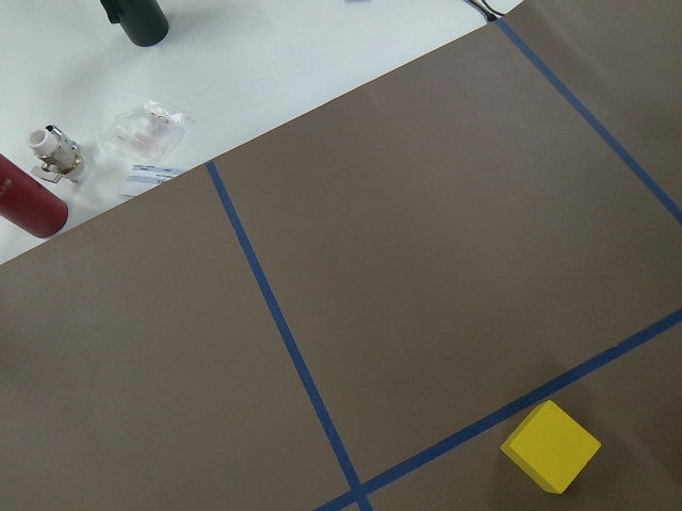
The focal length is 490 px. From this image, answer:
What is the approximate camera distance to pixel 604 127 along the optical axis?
538mm

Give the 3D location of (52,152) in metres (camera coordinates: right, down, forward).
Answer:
(-0.388, -0.141, 0.665)

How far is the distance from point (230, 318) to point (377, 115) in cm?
29.0

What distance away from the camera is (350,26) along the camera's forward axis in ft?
2.532

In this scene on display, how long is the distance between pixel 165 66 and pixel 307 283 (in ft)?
1.623

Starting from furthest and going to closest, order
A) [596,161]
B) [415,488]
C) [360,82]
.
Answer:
[360,82] → [596,161] → [415,488]

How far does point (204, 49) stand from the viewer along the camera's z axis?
793 mm

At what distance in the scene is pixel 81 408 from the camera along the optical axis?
50.0 centimetres

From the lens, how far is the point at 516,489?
0.420m

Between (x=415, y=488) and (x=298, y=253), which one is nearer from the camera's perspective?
(x=415, y=488)

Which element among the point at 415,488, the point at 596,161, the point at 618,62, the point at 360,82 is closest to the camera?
the point at 415,488

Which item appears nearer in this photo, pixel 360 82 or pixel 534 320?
pixel 534 320

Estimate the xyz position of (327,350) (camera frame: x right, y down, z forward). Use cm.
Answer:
(-1.3, 9.2, 48.7)

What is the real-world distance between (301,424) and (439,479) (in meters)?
0.133

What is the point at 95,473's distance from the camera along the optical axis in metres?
0.473

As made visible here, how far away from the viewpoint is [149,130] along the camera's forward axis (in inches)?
29.33

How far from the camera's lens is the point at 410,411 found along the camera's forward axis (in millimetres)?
455

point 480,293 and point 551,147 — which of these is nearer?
point 480,293

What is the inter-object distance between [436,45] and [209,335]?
0.532m

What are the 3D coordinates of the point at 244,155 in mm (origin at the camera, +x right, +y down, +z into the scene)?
(-115, -121, 591)

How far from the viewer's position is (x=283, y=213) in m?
0.553

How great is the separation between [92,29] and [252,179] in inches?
20.25

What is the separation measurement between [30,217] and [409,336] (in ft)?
1.741
